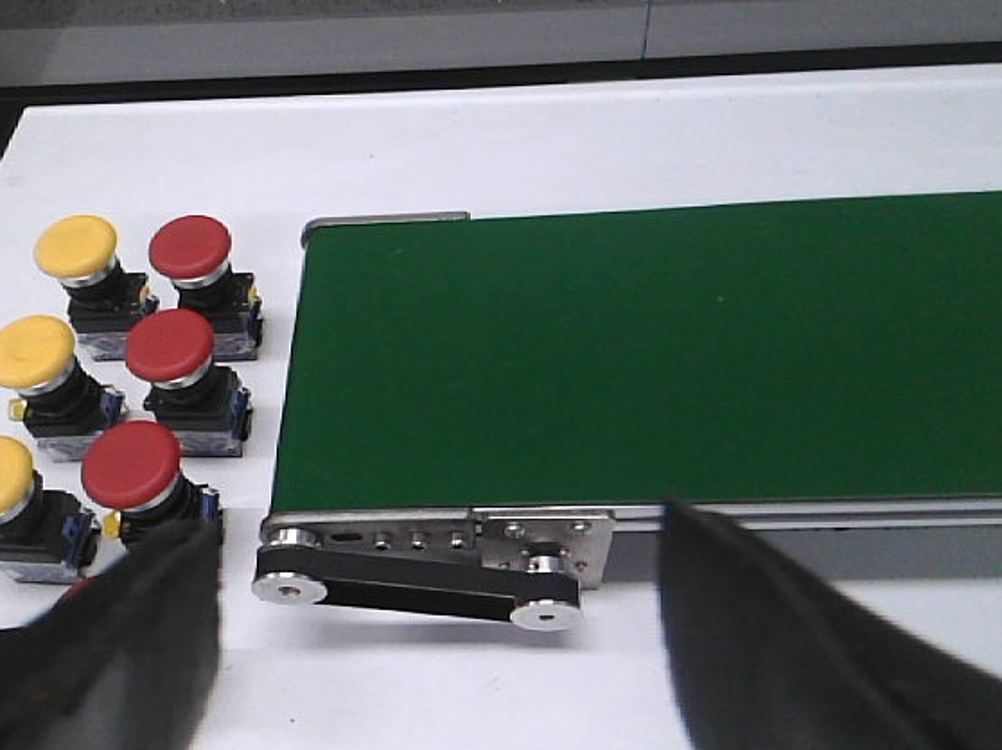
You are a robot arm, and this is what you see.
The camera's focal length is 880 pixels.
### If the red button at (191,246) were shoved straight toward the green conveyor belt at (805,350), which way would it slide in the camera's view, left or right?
right

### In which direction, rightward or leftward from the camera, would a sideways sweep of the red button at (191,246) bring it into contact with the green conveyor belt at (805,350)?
rightward

